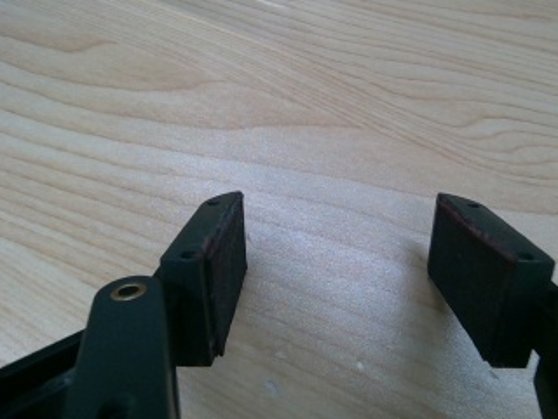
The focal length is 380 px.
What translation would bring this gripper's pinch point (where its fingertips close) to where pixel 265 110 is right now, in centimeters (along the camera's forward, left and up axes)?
(2.8, 2.2, 4.2)

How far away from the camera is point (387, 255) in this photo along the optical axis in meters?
0.110

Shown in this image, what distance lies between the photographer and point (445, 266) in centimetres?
8.6

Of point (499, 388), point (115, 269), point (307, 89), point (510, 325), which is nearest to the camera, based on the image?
point (510, 325)

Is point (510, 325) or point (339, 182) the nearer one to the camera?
point (510, 325)

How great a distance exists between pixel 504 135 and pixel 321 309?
0.092m

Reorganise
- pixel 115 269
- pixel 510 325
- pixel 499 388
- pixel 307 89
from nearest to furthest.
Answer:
pixel 510 325, pixel 499 388, pixel 115 269, pixel 307 89

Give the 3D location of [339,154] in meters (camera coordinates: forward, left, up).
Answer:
(0.129, -0.021, 0.019)

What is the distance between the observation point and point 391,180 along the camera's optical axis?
0.123 m

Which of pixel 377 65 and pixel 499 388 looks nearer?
pixel 499 388

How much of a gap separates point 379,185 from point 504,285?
0.061m

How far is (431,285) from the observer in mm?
105

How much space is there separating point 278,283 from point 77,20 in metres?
0.147

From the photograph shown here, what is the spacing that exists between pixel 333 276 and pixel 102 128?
0.097 m

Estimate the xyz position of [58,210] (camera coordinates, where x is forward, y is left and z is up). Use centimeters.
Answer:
(12.3, 6.8, 0.0)

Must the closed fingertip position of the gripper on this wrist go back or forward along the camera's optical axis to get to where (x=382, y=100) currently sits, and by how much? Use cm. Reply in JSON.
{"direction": "forward", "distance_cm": 2.8}

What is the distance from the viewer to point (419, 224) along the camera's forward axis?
4.51 inches

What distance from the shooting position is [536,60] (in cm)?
14.7

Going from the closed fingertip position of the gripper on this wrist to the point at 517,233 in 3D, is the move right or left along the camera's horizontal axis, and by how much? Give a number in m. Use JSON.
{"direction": "right", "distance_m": 0.030}

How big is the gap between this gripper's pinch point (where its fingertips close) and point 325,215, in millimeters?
8

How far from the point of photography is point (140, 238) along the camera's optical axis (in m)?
0.117

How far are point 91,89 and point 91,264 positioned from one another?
72 millimetres

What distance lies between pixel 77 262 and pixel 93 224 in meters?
0.012

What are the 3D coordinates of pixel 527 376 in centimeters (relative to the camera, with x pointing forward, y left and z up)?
(9.0, -6.3, -4.2)

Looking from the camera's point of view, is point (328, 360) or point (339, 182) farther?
point (339, 182)

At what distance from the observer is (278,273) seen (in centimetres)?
10.9

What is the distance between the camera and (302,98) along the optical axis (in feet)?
0.465
